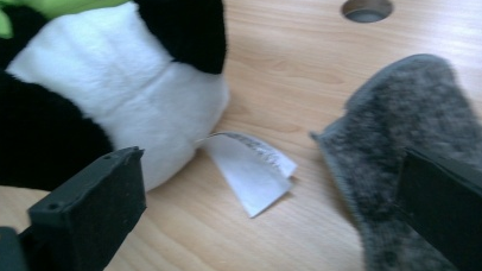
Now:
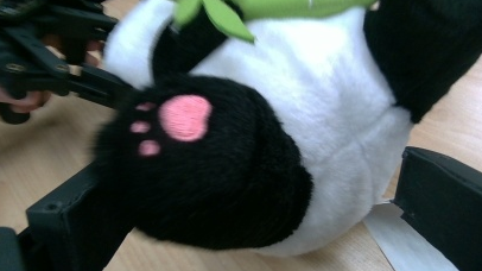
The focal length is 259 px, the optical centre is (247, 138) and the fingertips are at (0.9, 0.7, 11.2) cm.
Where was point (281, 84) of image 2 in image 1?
[61, 63]
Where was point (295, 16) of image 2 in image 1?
[90, 8]
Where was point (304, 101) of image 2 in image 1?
[80, 72]
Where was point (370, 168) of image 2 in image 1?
[164, 112]
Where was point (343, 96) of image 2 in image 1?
[116, 63]
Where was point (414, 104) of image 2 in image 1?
[188, 57]
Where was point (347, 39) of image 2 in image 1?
[124, 19]
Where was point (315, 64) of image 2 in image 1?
[86, 44]
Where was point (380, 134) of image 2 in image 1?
[164, 85]
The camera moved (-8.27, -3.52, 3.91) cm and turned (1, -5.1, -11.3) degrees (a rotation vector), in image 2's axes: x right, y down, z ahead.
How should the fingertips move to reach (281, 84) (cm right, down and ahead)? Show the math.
In image 1: (61, 63)
Lens distortion: small
Corrected for the turn = (61, 63) rotated by (-1, 5.1, 11.3) degrees = (111, 41)
Shift in x = 111 - 281 = -170 px
Pixels from centre = 111 - 247 = -136 px
Depth = (focal length * move right - pixels from centre * move ahead) / shift = (259 * (-8.27) - (-136) * 3.91) / (-170) = (-2141.93 - (-531.76)) / (-170) = -1610.17 / (-170) = 9.5 cm
Right of the camera = (x - centre x) * depth / focal length = (281 - 247) * 9.5 / 259 = 1.2 cm
Down from the camera = (y - centre y) * depth / focal length = (84 - 138) * 9.5 / 259 = -2.0 cm
Offset = (right, down, depth) - fingertips = (1.2, -2.0, 9.5) - (0.9, 0.7, 11.2) = (0.3, -2.7, -1.7) cm
Between the fingers? no
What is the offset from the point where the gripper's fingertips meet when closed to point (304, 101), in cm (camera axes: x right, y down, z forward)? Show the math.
In image 1: (80, 72)
Lens distortion: small
Corrected for the turn = (80, 72) rotated by (-1, 5.1, 11.3) degrees = (126, 52)
Shift in x = 126 - 304 = -178 px
Pixels from centre = 126 - 247 = -121 px
Depth = (focal length * move right - pixels from centre * move ahead) / shift = (259 * (-8.27) - (-121) * 3.91) / (-178) = (-2141.93 - (-473.11)) / (-178) = -1668.82 / (-178) = 9.4 cm
Right of the camera = (x - centre x) * depth / focal length = (304 - 247) * 9.4 / 259 = 2.1 cm
Down from the camera = (y - centre y) * depth / focal length = (101 - 138) * 9.4 / 259 = -1.3 cm
Offset = (right, down, depth) - fingertips = (2.1, -1.3, 9.4) - (0.9, 0.7, 11.2) = (1.2, -2.0, -1.8) cm
Between the fingers? no
